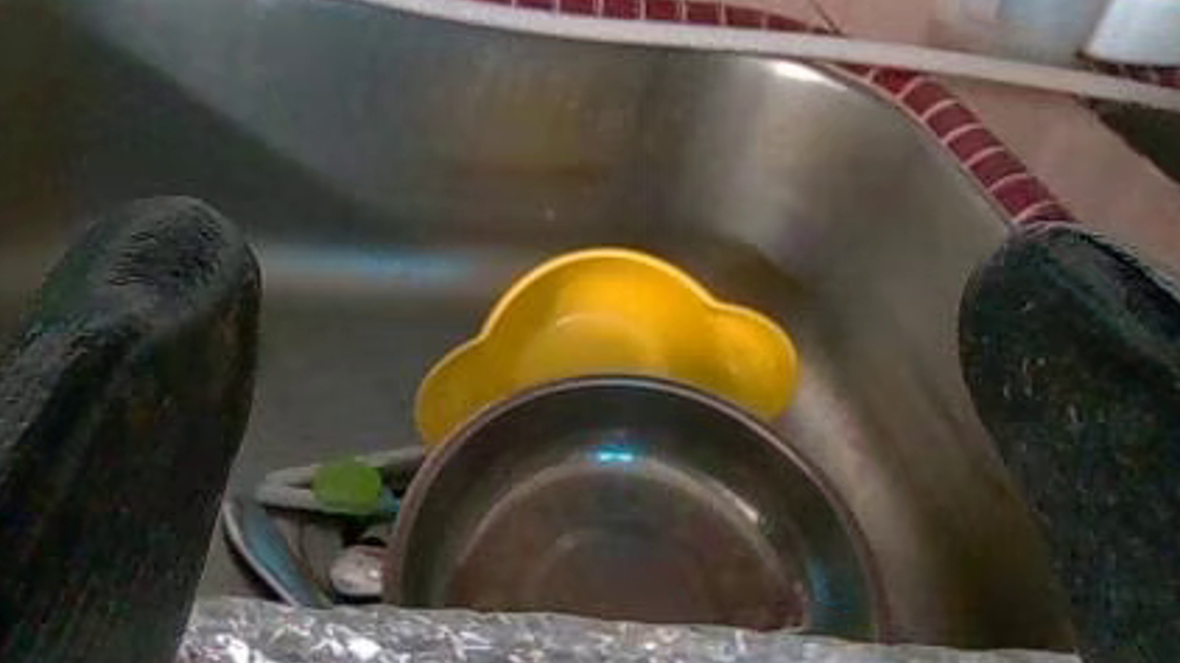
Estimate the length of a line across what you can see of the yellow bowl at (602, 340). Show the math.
True size ≈ 12.8 cm
Opposite edges: (448, 352), (780, 327)
Size in the image = √((780 − 448)² + (352 − 327)²) = 333 px
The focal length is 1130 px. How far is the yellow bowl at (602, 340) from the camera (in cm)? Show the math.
Distance = focal length × true size / size in the image = 1130 × 12.8 / 333 = 43.4 cm
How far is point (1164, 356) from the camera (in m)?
0.077
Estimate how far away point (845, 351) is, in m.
0.476
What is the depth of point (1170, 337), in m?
0.078
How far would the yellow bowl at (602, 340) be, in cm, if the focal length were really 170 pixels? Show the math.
Distance = focal length × true size / size in the image = 170 × 12.8 / 333 = 6.5 cm
